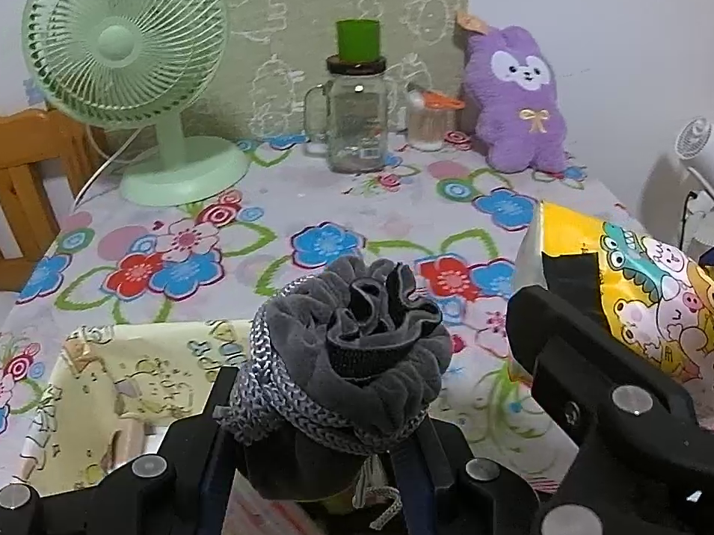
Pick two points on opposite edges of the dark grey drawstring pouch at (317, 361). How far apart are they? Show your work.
Physical span ≈ 3.6 cm
Edges: (266, 303), (392, 446)
Apparent span = sqrt((392 - 266)^2 + (446 - 303)^2) = 191 px
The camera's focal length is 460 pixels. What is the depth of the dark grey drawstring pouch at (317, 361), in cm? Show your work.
Distance = focal length * physical span / apparent span = 460 * 3.6 / 191 = 8.7 cm
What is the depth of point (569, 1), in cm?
54.8
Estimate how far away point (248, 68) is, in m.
0.617
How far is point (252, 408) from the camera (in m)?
0.087
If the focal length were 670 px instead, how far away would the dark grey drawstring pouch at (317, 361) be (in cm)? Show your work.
Distance = focal length * physical span / apparent span = 670 * 3.6 / 191 = 12.6 cm
